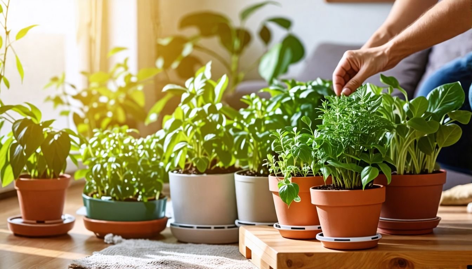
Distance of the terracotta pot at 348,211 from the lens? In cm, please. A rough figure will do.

152

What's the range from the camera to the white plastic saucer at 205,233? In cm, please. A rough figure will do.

191

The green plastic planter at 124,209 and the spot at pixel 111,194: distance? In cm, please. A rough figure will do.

6

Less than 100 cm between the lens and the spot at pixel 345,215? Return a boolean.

False

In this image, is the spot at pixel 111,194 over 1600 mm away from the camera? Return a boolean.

True

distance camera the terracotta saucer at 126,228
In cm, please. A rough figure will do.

196

